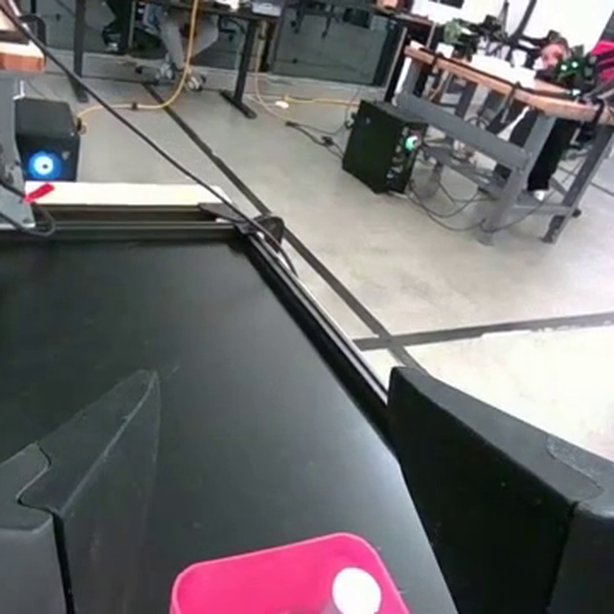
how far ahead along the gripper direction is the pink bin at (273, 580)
About 14.5 cm.

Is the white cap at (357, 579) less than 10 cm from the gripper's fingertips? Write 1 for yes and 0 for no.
0

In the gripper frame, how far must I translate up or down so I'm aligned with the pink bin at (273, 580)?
Down 20.6 cm.

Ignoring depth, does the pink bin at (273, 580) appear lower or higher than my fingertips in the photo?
Lower.

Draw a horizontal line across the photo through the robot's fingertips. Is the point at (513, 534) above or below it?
Below.

